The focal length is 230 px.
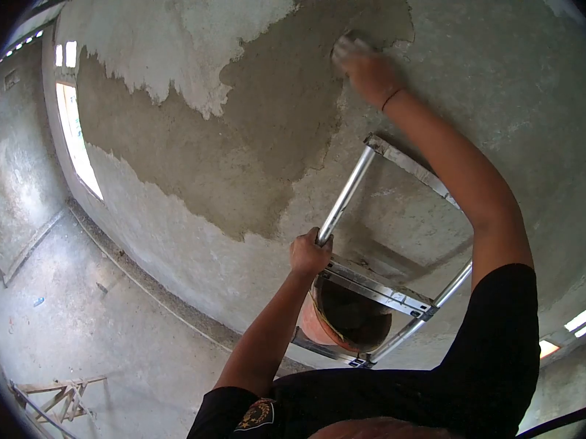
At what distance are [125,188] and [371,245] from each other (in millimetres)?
1455

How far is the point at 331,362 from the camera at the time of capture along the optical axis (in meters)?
2.50

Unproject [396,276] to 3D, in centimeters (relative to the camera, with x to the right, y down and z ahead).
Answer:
(36.1, 20.0, 71.2)

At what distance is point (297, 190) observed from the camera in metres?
0.63

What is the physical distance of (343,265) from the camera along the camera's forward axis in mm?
532

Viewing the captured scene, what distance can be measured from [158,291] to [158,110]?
7.669ft

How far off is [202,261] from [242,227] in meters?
0.59

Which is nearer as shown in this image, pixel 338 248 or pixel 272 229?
pixel 338 248

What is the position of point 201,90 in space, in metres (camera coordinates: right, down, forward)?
(-0.255, -0.351, 0.509)

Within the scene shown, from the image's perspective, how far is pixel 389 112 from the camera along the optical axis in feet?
1.06

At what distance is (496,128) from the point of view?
283 millimetres

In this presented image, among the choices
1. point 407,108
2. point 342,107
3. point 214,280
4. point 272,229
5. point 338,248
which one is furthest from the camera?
point 214,280

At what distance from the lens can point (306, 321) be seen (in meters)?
0.64

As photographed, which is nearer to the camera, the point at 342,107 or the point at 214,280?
the point at 342,107

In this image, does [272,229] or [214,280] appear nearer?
[272,229]

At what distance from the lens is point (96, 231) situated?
2422 mm

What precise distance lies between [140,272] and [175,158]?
91.97 inches

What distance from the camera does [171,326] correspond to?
214.3 cm

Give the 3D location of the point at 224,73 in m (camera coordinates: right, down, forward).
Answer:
(-0.175, -0.359, 0.455)

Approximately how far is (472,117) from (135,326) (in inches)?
124.50

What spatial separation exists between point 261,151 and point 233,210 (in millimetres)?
301

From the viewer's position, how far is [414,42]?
263mm

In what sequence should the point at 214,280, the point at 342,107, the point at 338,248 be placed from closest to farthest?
the point at 342,107
the point at 338,248
the point at 214,280
